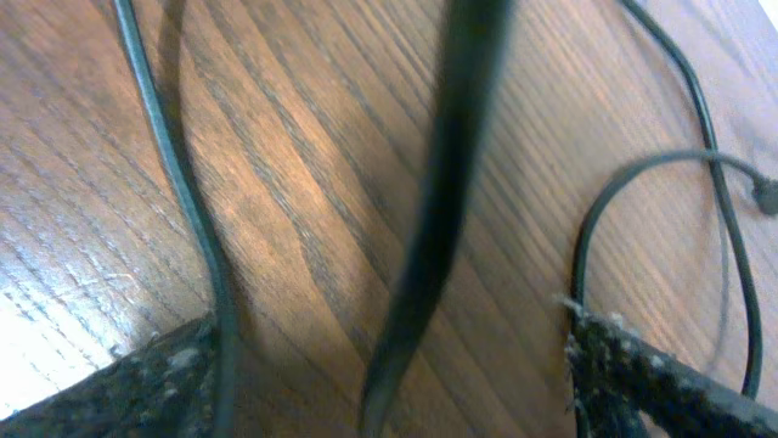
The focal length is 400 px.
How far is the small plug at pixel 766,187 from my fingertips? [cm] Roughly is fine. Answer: 25 cm
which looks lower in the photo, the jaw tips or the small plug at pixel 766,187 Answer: the jaw tips
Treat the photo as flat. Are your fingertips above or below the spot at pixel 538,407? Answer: above
